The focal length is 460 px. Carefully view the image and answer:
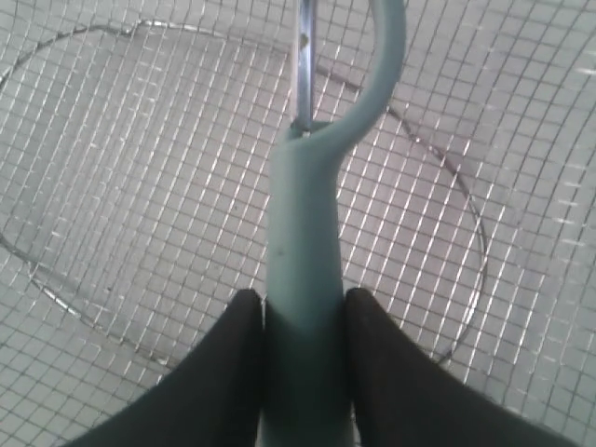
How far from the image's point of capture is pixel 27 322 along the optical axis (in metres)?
0.185

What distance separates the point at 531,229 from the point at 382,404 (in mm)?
124

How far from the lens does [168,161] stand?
18.8 cm

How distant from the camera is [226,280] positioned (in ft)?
0.588

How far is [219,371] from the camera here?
74 millimetres

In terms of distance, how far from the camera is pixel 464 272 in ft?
0.556

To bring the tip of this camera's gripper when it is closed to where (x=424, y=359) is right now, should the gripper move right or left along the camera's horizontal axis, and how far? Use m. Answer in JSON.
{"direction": "right", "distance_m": 0.022}

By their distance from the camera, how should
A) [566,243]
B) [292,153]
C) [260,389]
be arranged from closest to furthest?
1. [260,389]
2. [292,153]
3. [566,243]

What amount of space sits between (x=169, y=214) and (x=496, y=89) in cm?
13.4

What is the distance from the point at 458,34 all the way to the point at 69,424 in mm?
211

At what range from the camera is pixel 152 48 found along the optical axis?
19.3 centimetres

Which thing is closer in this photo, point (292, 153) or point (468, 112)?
point (292, 153)

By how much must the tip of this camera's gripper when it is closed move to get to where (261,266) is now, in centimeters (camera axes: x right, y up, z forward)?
(-1.3, 0.7, 5.8)

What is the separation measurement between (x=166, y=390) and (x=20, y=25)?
19.5 centimetres

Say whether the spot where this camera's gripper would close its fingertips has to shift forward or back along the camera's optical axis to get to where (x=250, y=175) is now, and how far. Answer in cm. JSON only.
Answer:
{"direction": "forward", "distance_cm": 6.3}

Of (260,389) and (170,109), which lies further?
(170,109)

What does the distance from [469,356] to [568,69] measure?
0.111m

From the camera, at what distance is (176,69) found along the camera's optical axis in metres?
0.191

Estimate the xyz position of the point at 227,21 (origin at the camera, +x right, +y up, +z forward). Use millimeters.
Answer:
(-28, 74, 187)

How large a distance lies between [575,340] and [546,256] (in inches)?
1.18

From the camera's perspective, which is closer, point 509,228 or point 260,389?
point 260,389

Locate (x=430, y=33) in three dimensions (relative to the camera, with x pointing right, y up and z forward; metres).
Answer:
(0.050, 0.064, 0.174)

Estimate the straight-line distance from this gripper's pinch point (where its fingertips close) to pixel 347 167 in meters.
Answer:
0.077

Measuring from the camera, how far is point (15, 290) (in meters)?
0.187

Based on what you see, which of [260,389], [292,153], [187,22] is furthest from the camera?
[187,22]

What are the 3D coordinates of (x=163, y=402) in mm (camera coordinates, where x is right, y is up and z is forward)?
(-19, -28, 65)

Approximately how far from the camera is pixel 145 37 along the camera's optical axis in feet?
0.633
